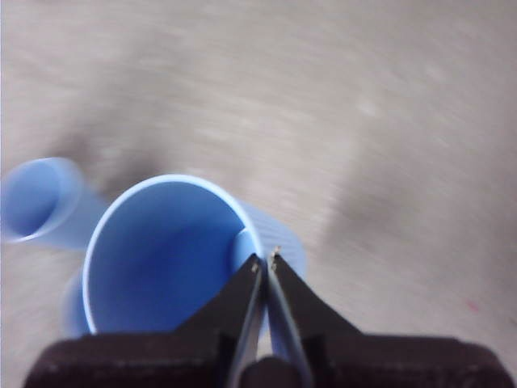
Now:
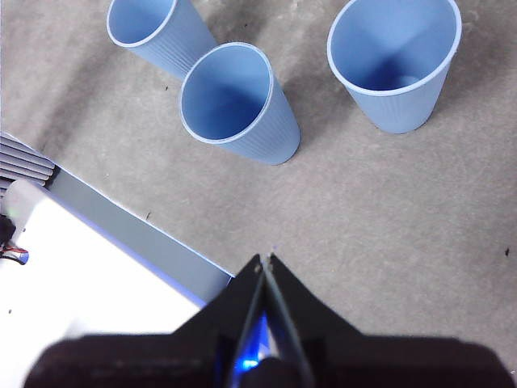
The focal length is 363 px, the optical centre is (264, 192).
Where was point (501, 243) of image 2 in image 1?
out of view
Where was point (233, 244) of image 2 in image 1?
out of view
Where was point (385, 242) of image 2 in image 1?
out of view
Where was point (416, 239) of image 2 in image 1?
out of view
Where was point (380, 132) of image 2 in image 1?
hidden
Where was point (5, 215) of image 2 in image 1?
out of view
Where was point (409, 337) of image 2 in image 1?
on the gripper
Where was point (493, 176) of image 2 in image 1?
hidden
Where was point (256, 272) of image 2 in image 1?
on the gripper
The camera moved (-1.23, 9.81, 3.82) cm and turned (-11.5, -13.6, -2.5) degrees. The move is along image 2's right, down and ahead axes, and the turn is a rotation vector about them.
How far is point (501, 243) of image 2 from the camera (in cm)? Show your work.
Match in image 1: out of view, so can't triangulate
Estimated depth ≈ 28.1 cm
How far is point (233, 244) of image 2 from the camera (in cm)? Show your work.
Match in image 1: out of view, so can't triangulate
Estimated depth ≈ 37.1 cm
